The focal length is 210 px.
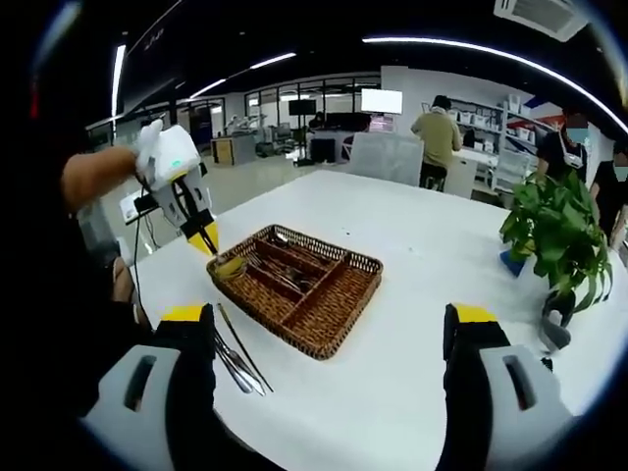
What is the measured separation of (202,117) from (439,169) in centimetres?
665.9

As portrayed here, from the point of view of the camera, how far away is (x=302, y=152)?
17.225 feet

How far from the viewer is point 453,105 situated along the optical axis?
3.677 metres

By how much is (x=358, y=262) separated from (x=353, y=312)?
16.3cm

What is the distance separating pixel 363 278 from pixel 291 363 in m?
0.257

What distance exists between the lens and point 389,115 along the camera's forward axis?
279.6 centimetres

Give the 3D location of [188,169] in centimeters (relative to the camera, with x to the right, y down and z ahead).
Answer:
(-15.5, -5.6, 19.5)

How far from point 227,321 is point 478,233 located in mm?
834

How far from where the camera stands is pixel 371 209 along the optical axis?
2.639 ft

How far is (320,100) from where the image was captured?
5.461 meters

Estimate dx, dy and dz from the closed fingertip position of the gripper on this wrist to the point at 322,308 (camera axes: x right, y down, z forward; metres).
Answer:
(-0.016, 0.128, 0.267)

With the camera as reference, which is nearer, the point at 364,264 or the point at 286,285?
the point at 286,285

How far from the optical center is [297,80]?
205.83 inches

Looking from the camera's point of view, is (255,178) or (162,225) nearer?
(162,225)

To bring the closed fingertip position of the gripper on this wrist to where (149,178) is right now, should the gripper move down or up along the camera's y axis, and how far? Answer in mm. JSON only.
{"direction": "up", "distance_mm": 102}

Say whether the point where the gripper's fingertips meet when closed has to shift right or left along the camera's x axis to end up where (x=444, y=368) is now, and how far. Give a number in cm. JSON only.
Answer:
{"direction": "right", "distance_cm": 20.1}

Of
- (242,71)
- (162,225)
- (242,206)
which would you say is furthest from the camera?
(242,71)

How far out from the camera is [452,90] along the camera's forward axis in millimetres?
3534

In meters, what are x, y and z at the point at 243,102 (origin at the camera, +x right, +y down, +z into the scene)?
(-2.664, -3.818, 5.694)

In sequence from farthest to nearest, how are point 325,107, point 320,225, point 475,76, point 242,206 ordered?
point 325,107
point 475,76
point 242,206
point 320,225

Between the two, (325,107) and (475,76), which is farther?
(325,107)

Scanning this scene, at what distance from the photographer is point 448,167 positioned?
77.63 inches

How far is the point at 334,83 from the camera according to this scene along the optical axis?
5.158 m

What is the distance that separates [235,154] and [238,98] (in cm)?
251.3

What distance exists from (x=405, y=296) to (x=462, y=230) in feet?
1.384

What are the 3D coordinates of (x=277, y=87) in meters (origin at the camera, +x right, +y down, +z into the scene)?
(-1.457, -4.002, 5.334)

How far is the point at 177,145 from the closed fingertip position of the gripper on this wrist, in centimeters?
23.2
